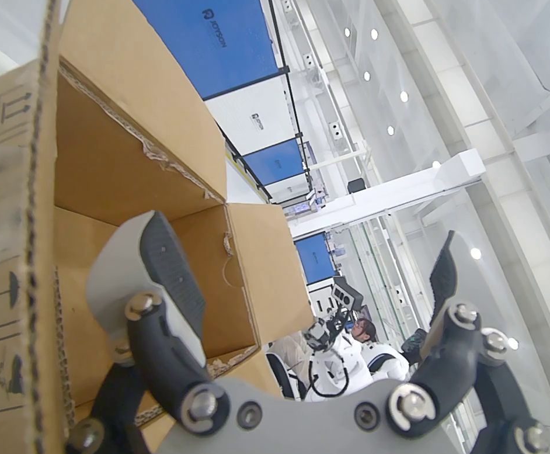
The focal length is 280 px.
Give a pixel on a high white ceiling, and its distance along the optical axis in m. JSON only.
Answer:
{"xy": [482, 26], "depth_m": 3.970}

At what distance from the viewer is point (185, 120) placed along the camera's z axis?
356 mm

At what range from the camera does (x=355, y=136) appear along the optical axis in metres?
7.21

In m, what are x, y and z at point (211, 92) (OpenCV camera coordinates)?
(-0.668, -1.401, 2.930)

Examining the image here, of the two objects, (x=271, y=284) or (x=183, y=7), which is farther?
(x=183, y=7)

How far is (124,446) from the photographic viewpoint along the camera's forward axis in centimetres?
7.4

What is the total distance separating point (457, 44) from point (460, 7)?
60.9cm

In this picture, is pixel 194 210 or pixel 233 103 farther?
pixel 233 103

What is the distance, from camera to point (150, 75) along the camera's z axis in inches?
11.36

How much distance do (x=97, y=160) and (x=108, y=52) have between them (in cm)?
10.1

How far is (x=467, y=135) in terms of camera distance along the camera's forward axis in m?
4.26

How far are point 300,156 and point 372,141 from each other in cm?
349.0

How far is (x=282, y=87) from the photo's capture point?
3.03 metres

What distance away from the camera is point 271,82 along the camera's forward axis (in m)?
2.93

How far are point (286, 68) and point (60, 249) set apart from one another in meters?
3.00

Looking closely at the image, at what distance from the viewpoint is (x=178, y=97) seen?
1.134 ft

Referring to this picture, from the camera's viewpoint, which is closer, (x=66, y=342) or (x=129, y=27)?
(x=129, y=27)

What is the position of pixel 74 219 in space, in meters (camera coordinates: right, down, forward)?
(-0.245, -0.009, 0.361)
